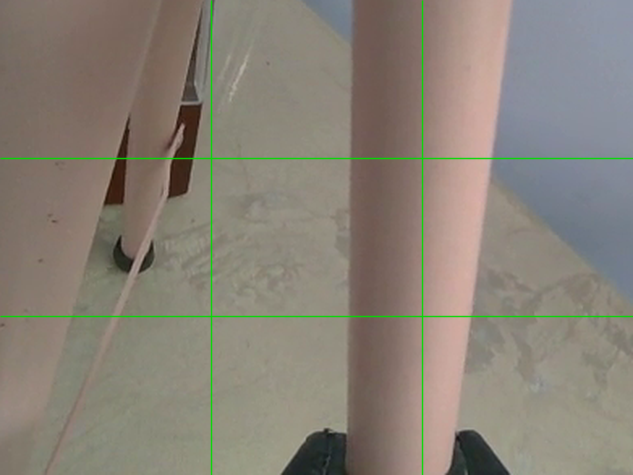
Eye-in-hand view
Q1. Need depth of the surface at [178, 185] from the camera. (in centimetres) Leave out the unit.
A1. 38.5

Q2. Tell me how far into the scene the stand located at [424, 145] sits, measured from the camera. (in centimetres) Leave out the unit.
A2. 5.8

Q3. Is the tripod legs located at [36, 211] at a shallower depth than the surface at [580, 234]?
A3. yep

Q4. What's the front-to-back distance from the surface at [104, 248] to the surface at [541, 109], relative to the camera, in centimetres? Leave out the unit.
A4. 26.0

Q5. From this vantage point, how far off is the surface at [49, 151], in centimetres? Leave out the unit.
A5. 11.4

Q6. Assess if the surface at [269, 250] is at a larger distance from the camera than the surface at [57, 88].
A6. yep

